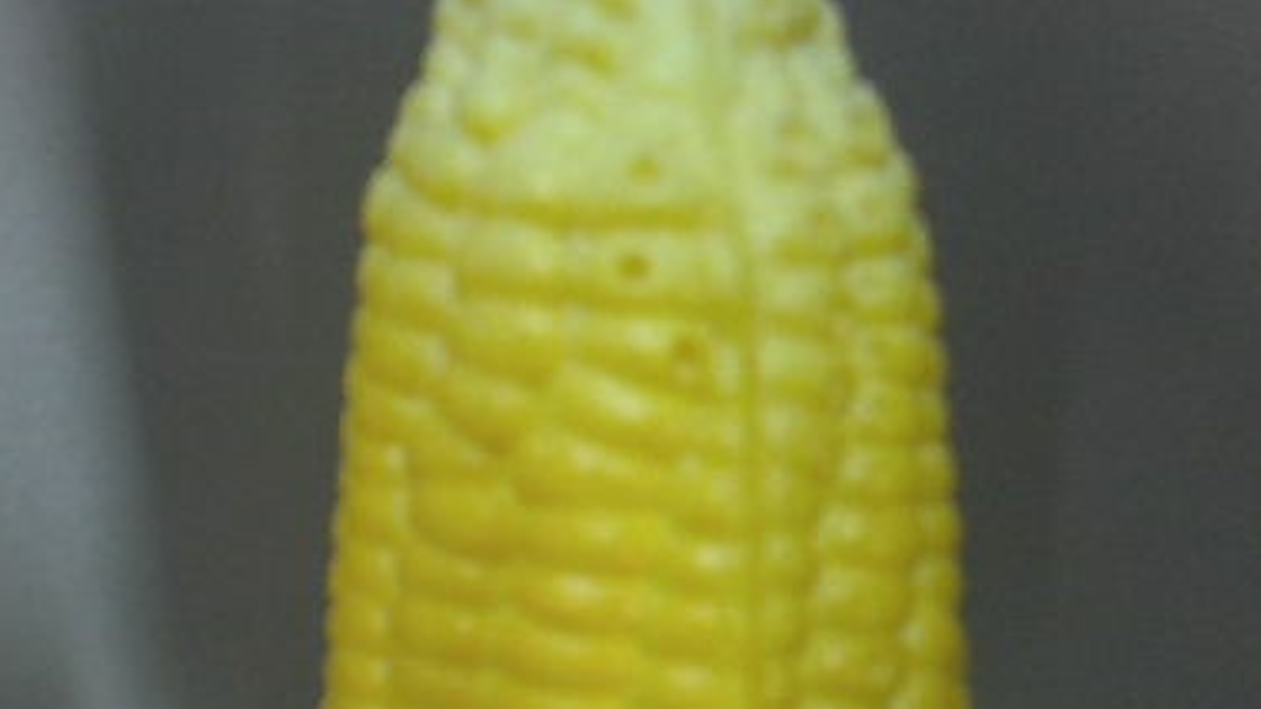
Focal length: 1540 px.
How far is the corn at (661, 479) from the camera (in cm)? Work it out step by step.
Actual size ≈ 4.0 cm
Edges: (344, 479), (953, 479)
Size in the image = 953 - 344 = 609 px
Depth = focal length · actual size / size in the image = 1540 · 4.0 / 609 = 10.1 cm
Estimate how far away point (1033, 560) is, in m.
0.14
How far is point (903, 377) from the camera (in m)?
0.10
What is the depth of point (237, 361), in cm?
13.7
